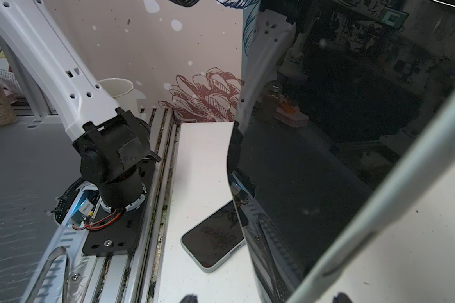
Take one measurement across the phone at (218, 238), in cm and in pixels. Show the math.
Physical span ~ 7.0 cm
Edges: (204, 220), (231, 254)
Span in pixels = sqrt((231 - 204)**2 + (254 - 220)**2) = 43 px
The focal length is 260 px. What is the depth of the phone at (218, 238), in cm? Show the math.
Depth = focal length * physical span / span in pixels = 260 * 7.0 / 43 = 42.3 cm
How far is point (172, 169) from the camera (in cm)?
52.9
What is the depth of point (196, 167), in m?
0.536
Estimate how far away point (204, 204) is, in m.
0.465
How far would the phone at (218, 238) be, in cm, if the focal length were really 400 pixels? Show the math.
Depth = focal length * physical span / span in pixels = 400 * 7.0 / 43 = 65.1 cm
